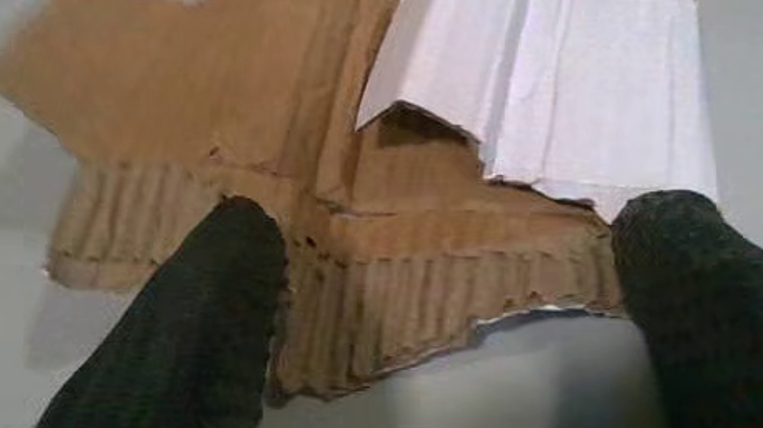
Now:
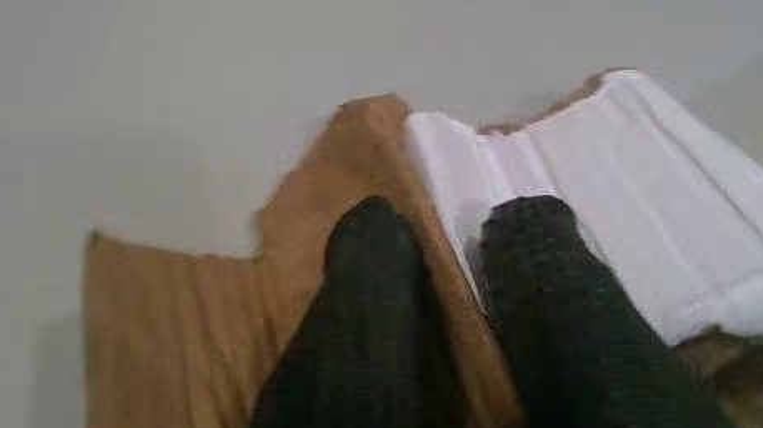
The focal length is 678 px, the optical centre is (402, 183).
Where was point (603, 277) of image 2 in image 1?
on the gripper
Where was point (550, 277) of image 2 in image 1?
on the gripper
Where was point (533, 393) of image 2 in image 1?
on the gripper
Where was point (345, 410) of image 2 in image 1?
on the gripper
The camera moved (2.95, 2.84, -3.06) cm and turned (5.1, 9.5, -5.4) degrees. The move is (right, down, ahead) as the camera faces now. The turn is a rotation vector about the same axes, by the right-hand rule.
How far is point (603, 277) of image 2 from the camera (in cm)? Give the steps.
In image 1: it moves with the camera, so can't triangulate
Estimated depth ~ 7.9 cm
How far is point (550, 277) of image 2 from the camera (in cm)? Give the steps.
In image 1: it moves with the camera, so can't triangulate
Estimated depth ~ 7.7 cm
